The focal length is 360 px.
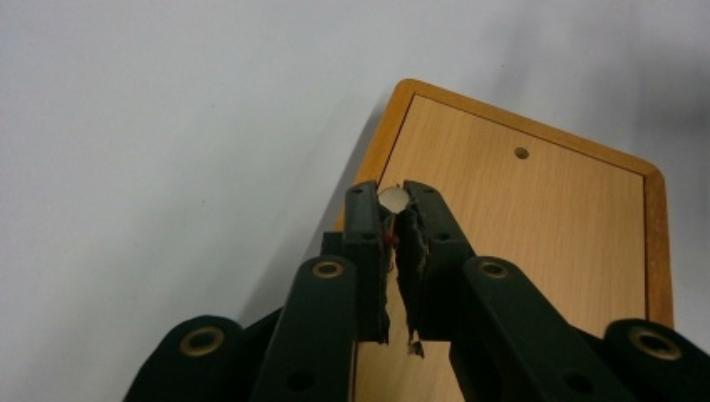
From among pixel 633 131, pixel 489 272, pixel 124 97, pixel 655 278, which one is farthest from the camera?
pixel 633 131

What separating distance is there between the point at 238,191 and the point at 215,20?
10.7cm

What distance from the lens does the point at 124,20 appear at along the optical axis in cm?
19.0

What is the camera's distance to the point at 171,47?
7.29 inches

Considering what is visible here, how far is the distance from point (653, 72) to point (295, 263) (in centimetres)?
23.5

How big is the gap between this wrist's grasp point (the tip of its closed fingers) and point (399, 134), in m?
0.049

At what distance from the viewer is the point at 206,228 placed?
0.144 metres

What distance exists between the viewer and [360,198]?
0.085 m

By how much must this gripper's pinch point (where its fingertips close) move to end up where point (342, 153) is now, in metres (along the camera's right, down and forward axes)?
(-0.015, -0.029, 0.053)

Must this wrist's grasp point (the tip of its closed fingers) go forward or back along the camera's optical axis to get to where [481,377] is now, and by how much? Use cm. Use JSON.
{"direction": "back", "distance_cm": 5.0}

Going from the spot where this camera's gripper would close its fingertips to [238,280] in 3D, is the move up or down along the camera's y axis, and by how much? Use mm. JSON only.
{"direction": "down", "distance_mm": 22}

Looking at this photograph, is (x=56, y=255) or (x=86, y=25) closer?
(x=56, y=255)

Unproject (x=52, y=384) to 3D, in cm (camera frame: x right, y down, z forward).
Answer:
(-9.7, 5.9, 11.6)

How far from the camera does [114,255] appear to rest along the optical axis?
0.447ft

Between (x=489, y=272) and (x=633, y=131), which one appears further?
(x=633, y=131)

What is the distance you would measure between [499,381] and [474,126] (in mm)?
116

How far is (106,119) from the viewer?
0.162 m

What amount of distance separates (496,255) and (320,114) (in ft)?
0.333

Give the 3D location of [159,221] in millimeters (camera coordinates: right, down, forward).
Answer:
(-77, 8, 143)

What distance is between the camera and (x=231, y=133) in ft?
0.543

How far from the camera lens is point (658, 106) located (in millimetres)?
202

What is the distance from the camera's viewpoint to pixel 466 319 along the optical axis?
6.7 centimetres

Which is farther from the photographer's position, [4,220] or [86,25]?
[86,25]

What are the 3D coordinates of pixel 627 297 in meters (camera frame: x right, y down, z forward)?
(0.094, 0.033, 0.125)

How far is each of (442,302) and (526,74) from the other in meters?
0.176

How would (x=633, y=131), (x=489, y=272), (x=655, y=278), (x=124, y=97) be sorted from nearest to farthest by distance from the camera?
(x=489, y=272) < (x=655, y=278) < (x=124, y=97) < (x=633, y=131)

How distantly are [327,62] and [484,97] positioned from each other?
85 millimetres
